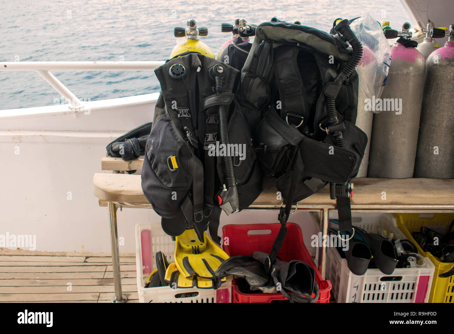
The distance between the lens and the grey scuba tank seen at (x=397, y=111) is 1.65 m.
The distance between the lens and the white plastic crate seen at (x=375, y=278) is 1.66 m.
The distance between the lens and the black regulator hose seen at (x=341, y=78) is 1.36 m.
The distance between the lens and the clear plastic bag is 1.55 m.
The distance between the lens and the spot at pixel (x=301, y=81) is 1.39 m.
